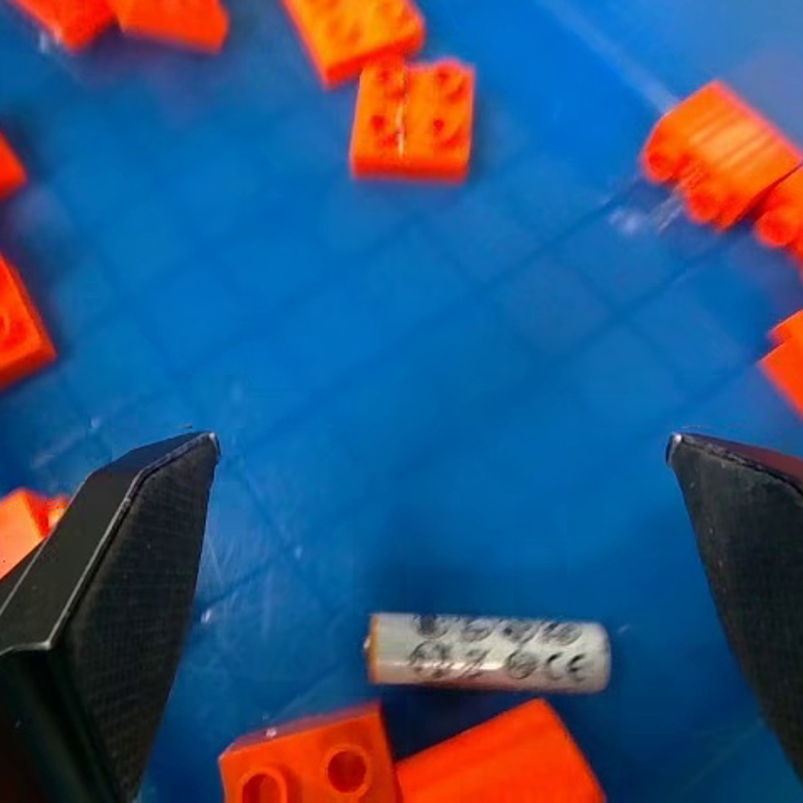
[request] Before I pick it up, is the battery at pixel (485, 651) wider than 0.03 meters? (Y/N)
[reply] N
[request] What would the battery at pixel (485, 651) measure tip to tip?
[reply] I'd guess 4.8 centimeters.
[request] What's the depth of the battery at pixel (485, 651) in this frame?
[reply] Depth: 12.9 centimeters.
